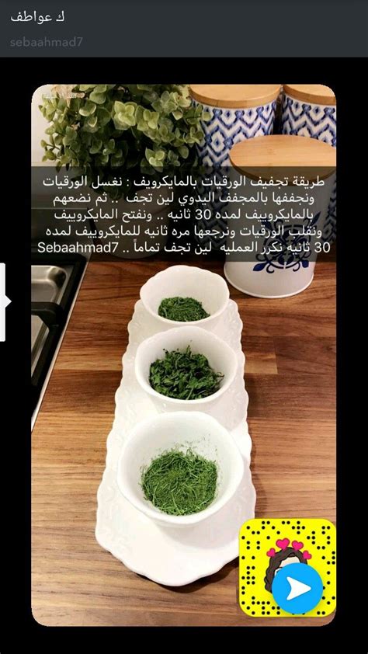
Tell me the distance from the viewpoint to the white bowl at <179, 438>.

76.0 centimetres.

Tell me the distance from the viewpoint to the bamboo lid at <283, 157>.

85.3 centimetres.

Tell me the distance from the viewpoint to the blue and white patterned jar at <312, 124>.

89.8 centimetres.

Tell me the distance from the viewpoint to the ceramic canister at <271, 246>.

86.4 centimetres.

Tell me the distance from the viewpoint to the white scalloped tray.

73.8 centimetres.

Tell me the distance from the viewpoint to the spot at <102, 179>.

85.0 centimetres.

Say the depth of the spot at <180, 147>.

86.9 centimetres.

